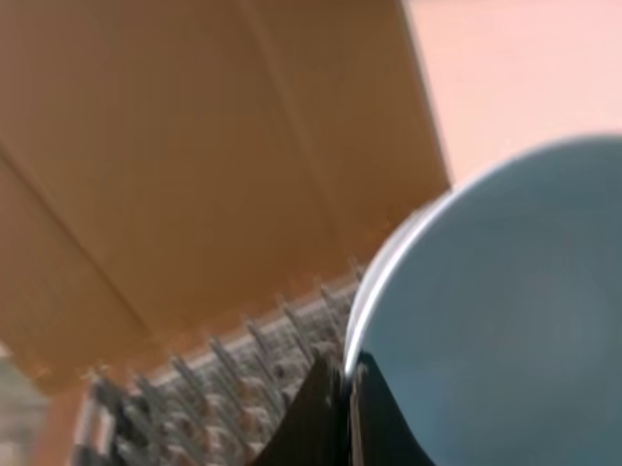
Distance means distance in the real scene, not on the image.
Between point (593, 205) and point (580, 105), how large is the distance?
387 mm

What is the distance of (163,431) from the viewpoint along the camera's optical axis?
1.936 feet

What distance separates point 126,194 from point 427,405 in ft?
2.20

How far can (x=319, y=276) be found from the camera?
0.78m

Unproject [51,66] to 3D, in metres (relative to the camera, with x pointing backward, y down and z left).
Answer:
(-0.602, -0.220, 0.342)

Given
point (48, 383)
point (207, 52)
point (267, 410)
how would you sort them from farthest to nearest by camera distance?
point (48, 383), point (207, 52), point (267, 410)

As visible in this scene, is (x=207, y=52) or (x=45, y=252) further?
(x=45, y=252)

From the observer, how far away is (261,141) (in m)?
0.71

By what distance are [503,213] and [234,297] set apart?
2.458ft

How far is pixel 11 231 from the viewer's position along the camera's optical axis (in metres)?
0.68

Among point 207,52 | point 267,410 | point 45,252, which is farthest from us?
point 45,252

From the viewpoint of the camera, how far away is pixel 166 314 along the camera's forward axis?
80.7 cm

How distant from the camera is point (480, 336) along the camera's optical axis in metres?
0.12

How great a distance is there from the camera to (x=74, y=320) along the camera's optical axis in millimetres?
770

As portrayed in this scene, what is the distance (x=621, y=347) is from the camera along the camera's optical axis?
0.402ft

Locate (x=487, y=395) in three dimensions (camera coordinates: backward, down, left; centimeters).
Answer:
(-11.9, 4.5, -4.9)

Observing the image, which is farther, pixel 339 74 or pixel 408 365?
pixel 339 74

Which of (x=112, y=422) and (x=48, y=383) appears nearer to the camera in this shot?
(x=112, y=422)

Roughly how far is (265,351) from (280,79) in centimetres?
40.4

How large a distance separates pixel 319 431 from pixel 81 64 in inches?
26.50

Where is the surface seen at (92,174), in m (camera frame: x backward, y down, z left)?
(-0.674, -0.087, 0.322)

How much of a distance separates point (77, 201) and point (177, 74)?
244 mm

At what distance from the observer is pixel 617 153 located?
10.7 cm
